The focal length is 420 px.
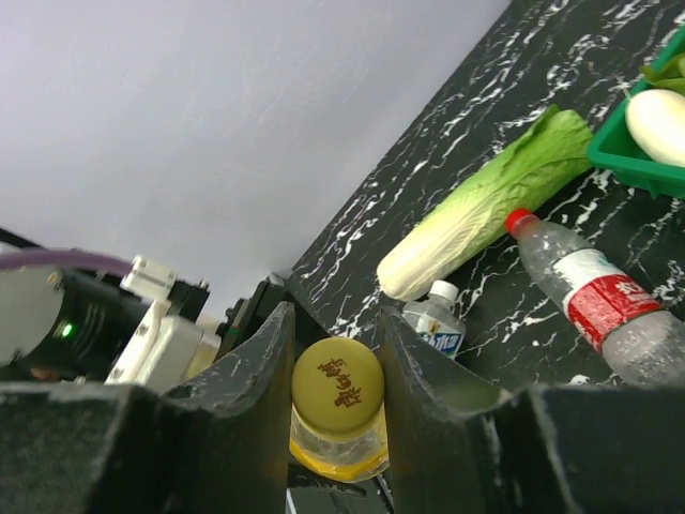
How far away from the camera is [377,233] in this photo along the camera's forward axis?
69.8 centimetres

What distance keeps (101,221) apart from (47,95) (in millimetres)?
204

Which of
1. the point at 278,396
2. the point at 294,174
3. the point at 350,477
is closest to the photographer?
the point at 278,396

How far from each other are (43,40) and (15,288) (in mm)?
556

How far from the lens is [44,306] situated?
0.675ft

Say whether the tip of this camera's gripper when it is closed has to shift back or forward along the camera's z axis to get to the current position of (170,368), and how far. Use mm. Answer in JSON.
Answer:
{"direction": "forward", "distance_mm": 19}

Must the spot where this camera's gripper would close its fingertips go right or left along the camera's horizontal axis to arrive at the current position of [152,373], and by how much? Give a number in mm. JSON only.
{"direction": "left", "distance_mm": 75}

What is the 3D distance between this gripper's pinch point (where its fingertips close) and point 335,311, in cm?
53.3

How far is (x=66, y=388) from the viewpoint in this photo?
0.04m

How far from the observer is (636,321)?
31.9 centimetres

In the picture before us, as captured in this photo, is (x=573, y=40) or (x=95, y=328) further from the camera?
(x=573, y=40)

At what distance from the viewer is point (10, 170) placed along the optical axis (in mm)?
633

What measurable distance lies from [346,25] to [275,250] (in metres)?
0.43

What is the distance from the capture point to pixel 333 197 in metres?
0.84

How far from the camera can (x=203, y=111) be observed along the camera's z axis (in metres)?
0.69

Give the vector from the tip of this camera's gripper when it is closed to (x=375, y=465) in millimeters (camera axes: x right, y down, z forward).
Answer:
(12, 56, 6)

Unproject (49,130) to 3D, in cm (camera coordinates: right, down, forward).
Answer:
(-45.0, -19.9, 62.8)

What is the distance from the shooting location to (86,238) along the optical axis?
28.28 inches

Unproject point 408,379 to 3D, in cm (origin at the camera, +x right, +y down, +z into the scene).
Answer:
(1.3, 2.5, 9.0)

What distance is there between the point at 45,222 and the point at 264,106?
41.1 centimetres

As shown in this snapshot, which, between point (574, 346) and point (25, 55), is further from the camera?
point (25, 55)

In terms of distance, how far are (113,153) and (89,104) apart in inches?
3.09

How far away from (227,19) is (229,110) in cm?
13.6

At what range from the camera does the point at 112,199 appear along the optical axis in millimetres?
705

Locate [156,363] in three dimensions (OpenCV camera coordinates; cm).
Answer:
(-7.5, 4.0, 16.5)

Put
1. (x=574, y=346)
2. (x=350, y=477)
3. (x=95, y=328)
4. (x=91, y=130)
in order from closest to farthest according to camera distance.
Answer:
(x=350, y=477)
(x=95, y=328)
(x=574, y=346)
(x=91, y=130)

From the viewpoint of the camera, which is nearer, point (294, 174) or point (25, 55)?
point (25, 55)
